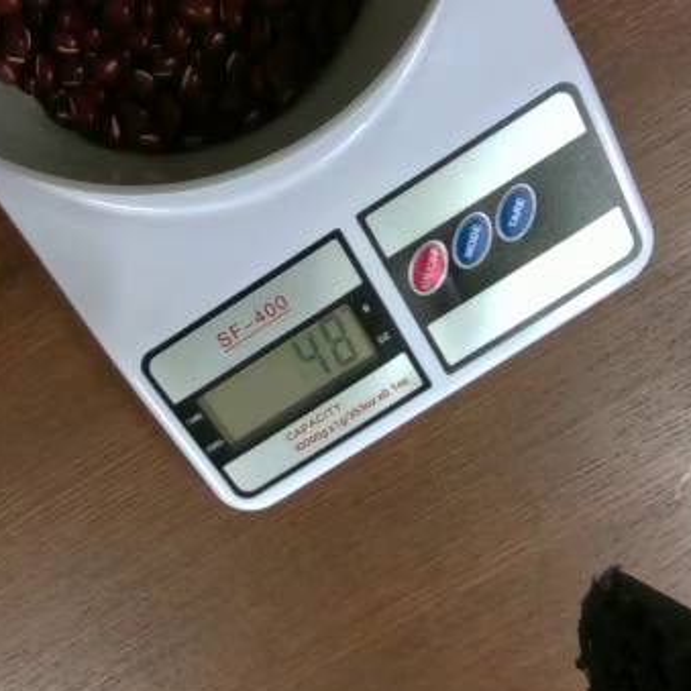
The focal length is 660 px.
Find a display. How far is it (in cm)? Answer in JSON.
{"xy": [327, 353], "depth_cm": 19.5}
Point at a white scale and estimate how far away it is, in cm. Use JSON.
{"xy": [304, 292], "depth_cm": 18.9}
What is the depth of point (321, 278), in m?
0.188
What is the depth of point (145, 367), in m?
0.190
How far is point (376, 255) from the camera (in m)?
0.188
